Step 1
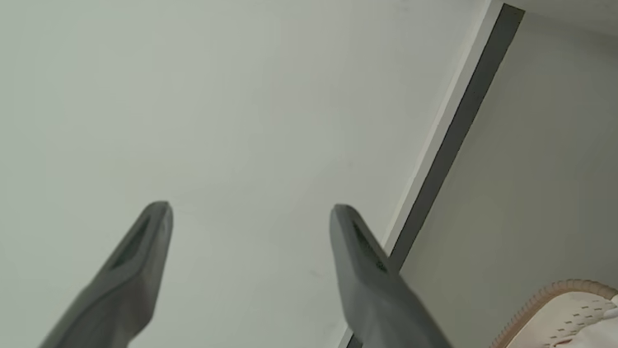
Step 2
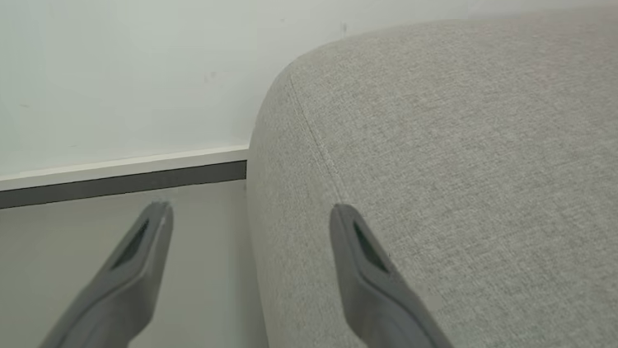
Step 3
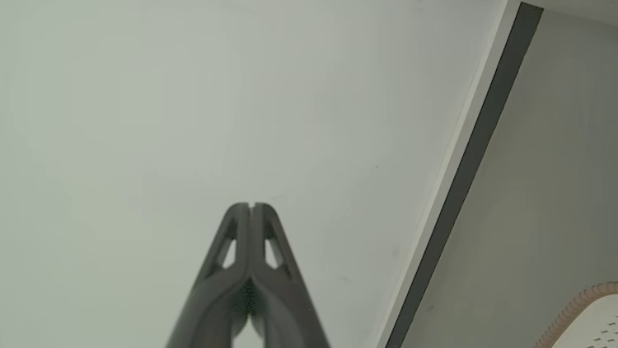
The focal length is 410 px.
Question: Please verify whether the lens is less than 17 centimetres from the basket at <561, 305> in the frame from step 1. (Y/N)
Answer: N

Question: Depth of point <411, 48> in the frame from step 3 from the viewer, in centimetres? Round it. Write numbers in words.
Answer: Sixty-six centimetres

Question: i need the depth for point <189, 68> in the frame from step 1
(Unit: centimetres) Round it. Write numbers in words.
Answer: Sixty-one centimetres

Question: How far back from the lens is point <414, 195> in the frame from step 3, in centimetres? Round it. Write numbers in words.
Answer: Eighty centimetres

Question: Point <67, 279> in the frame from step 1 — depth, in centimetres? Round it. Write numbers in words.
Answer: Seventy-seven centimetres

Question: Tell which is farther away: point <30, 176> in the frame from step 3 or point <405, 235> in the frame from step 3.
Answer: Point <405, 235> in the frame from step 3

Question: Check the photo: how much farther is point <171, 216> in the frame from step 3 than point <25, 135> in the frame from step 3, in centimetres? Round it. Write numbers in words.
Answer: Twelve centimetres

